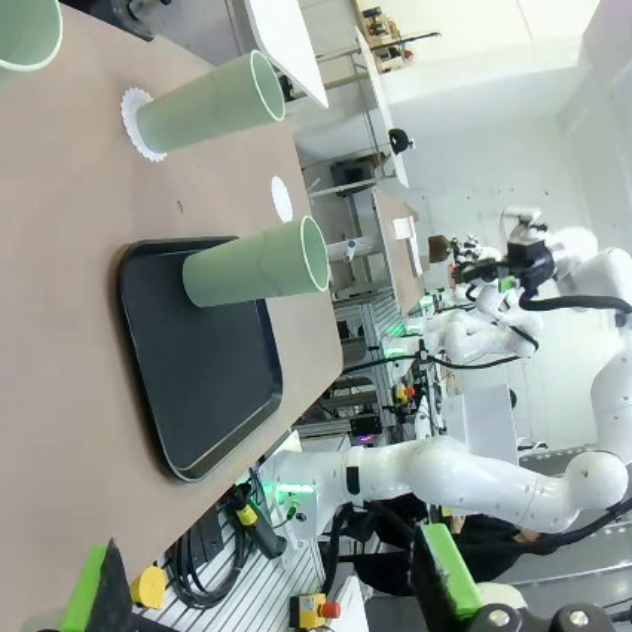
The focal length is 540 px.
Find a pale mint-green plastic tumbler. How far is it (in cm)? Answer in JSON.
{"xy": [280, 260], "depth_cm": 56.2}
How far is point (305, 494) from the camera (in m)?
1.068
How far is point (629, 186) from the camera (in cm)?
349.6
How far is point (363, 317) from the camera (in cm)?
272.3
